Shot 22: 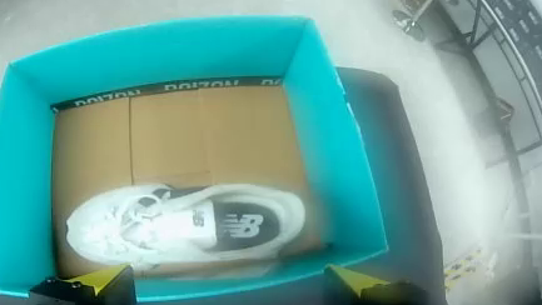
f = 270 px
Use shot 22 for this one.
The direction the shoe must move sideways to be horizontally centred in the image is right.
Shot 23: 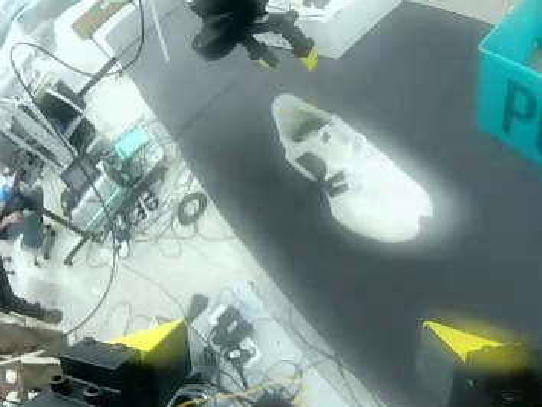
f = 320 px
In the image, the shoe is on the right.
